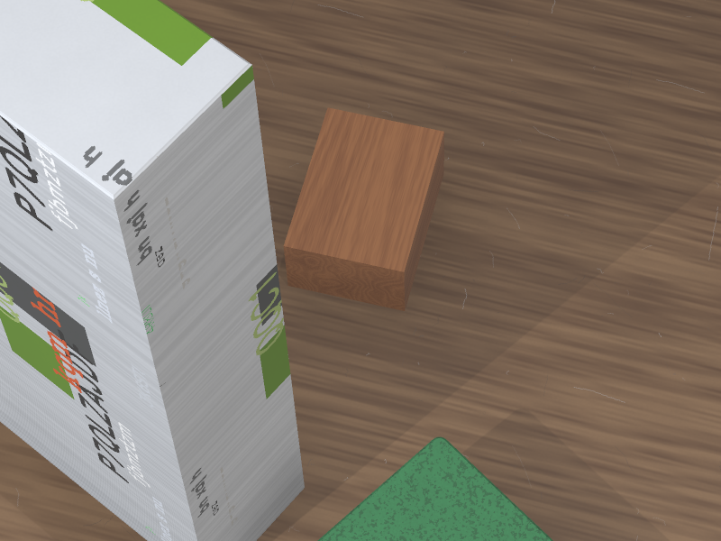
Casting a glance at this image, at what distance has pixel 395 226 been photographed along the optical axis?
34.42 inches

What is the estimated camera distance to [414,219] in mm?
876

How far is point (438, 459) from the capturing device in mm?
822

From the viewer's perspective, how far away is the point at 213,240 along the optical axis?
2.120ft

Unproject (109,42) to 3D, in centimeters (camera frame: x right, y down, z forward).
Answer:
(-6.9, -6.3, 60.2)

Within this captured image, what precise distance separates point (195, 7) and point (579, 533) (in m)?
0.298

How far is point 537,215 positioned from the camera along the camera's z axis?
91.3cm

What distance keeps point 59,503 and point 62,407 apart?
85 mm

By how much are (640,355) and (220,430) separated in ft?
0.697

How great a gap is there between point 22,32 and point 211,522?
247mm

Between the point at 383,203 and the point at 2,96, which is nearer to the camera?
the point at 2,96

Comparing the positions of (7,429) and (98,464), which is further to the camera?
(7,429)

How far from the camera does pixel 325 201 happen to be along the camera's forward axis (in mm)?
881

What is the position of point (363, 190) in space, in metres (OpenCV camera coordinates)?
(0.001, -0.032, 0.883)

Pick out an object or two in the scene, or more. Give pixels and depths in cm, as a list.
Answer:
- block (365, 208): 87.9 cm

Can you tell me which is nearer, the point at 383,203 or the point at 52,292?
the point at 52,292

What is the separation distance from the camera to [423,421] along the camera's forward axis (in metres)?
0.869

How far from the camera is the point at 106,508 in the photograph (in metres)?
0.854
